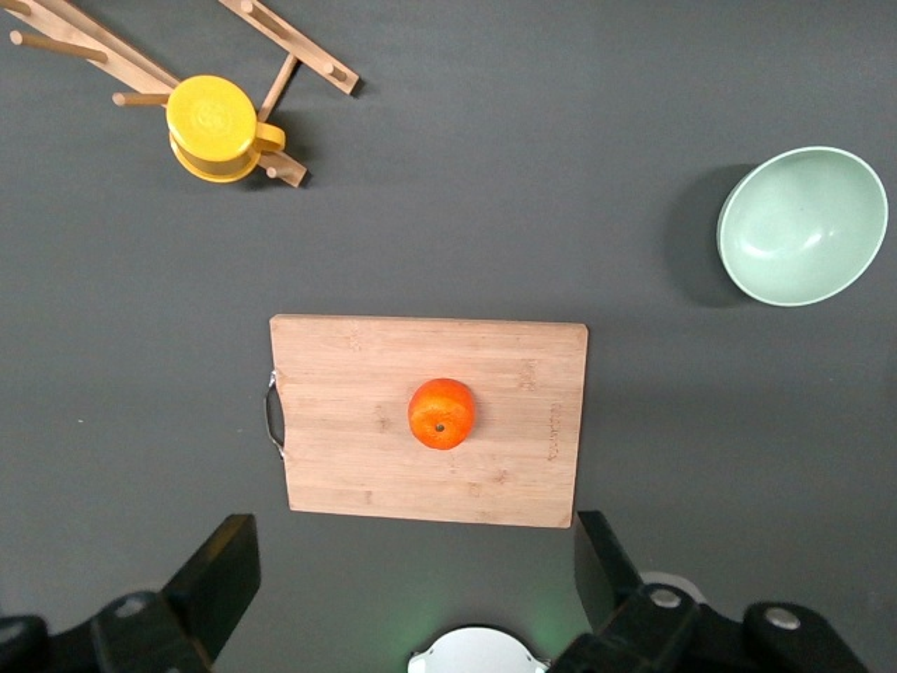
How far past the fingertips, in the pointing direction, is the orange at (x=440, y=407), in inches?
14.2

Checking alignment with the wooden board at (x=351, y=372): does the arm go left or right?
left

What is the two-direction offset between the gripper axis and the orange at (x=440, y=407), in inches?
0.1 to the left; 1.3 down

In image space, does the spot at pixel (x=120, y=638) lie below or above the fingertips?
below

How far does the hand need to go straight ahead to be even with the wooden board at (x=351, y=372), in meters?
0.418

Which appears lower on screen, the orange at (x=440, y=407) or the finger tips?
the finger tips

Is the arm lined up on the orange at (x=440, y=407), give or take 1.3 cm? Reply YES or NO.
NO

